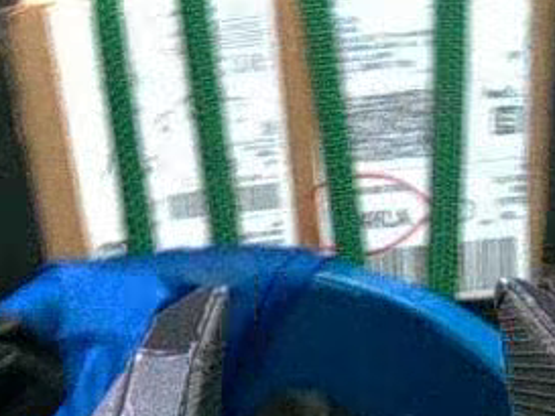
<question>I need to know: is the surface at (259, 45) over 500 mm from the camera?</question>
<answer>Nope</answer>
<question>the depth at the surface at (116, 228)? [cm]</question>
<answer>39.0 cm</answer>
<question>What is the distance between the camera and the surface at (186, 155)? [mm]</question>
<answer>381 mm</answer>
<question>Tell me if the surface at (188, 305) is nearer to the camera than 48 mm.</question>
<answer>Nope</answer>
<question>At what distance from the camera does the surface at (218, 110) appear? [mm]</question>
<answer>376 mm</answer>
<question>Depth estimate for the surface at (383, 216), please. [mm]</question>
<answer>391 mm</answer>
